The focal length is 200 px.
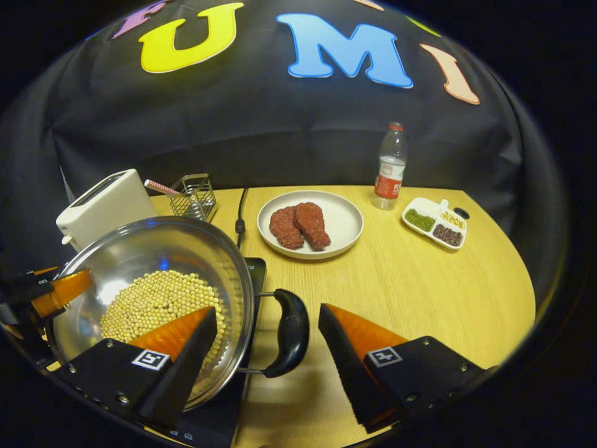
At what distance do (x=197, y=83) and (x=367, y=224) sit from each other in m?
0.575

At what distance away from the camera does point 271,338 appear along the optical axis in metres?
0.215

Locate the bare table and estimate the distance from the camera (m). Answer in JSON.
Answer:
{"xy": [425, 292], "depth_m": 0.258}

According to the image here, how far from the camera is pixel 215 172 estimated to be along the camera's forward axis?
1.749 ft

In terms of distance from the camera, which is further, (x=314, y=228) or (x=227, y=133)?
(x=227, y=133)

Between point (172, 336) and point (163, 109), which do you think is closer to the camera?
point (172, 336)

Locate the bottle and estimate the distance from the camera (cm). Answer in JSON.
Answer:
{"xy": [389, 165], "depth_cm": 38.8}

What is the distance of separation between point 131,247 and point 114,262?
41 mm

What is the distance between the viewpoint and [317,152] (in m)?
0.505

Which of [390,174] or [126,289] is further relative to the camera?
[390,174]

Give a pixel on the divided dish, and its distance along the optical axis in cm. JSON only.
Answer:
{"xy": [434, 223], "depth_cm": 37.9}

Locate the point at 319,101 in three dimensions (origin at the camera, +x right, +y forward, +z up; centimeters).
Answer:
(6.8, 41.1, 34.6)

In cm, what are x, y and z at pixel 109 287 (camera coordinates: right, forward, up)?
(-25.8, 17.0, -10.3)

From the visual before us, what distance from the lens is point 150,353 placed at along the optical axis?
55 mm

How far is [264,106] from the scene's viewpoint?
0.418 metres

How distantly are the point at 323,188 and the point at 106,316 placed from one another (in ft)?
1.877

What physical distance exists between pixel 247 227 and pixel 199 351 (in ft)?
1.097

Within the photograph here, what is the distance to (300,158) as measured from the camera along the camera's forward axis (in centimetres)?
51.6

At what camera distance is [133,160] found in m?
0.430

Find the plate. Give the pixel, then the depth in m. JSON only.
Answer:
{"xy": [344, 218], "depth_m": 0.416}

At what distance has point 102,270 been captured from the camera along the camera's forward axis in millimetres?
173

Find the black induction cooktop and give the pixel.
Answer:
(254,267)
